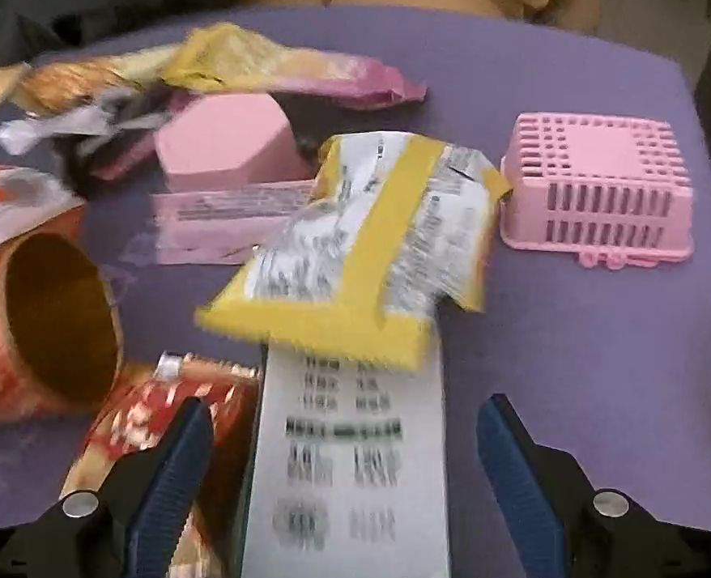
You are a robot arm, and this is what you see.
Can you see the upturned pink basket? Yes
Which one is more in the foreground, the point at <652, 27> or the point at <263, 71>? The point at <263, 71> is nearer.
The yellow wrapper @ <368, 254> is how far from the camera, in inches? Looks like 6 inches.
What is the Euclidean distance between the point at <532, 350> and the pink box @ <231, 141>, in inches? Approximately 6 inches.
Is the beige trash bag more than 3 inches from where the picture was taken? The camera can't see the beige trash bag from here.
